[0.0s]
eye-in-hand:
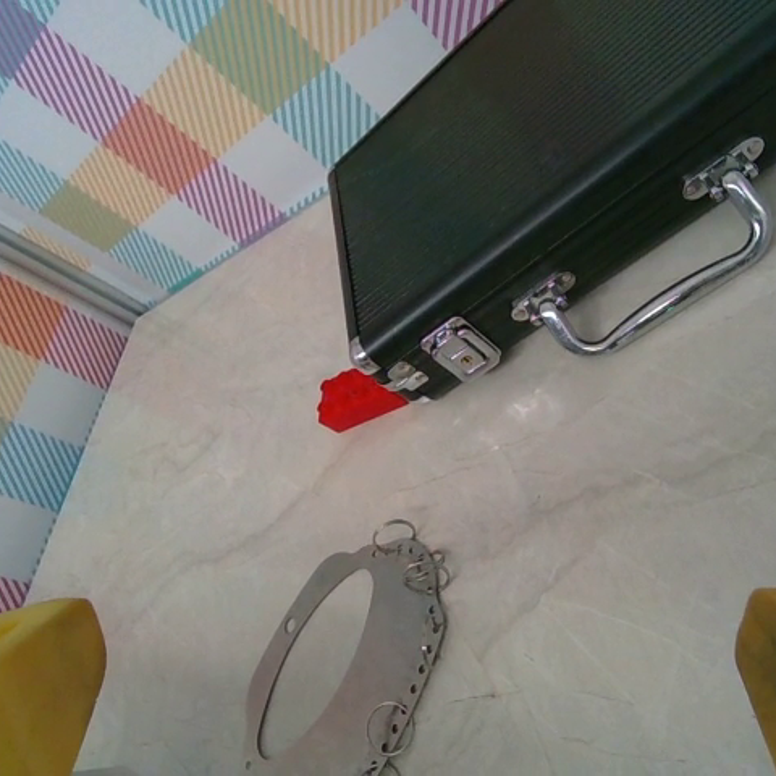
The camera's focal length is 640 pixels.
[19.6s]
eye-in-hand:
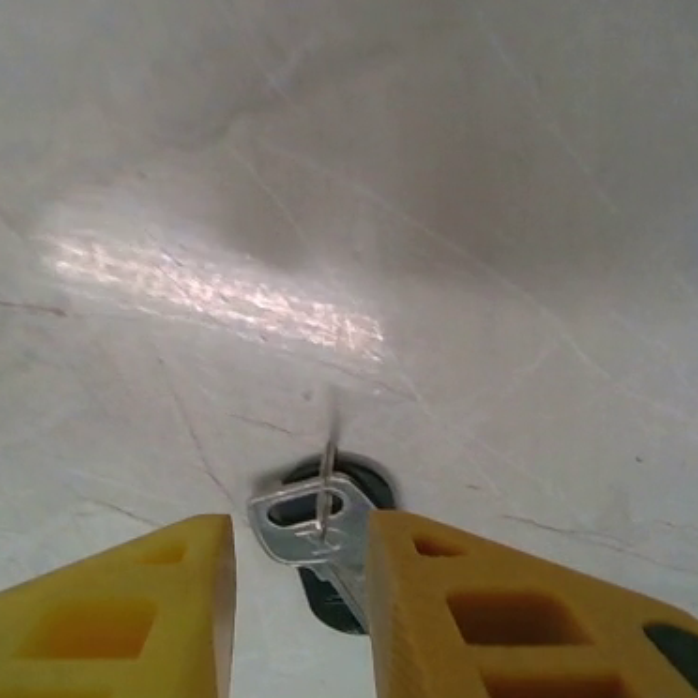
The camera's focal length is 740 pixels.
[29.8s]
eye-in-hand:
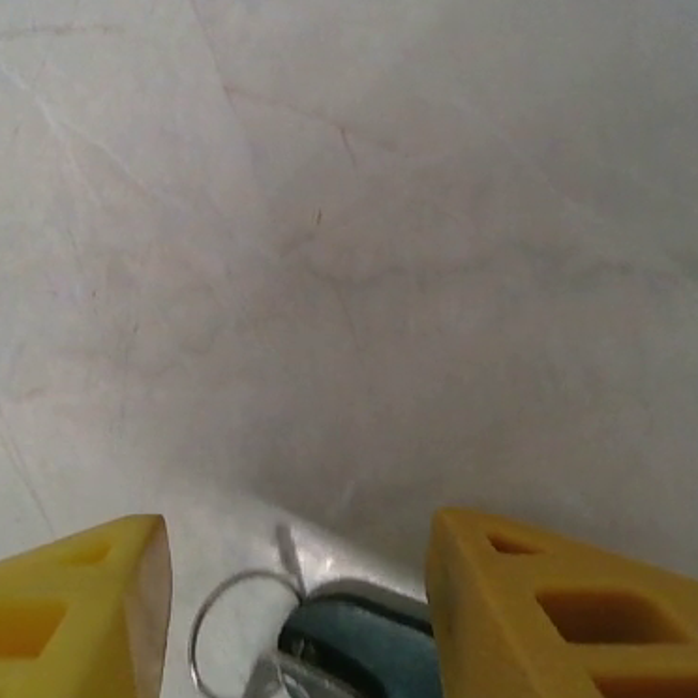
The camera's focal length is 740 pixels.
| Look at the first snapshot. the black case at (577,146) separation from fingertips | 10 inches. |
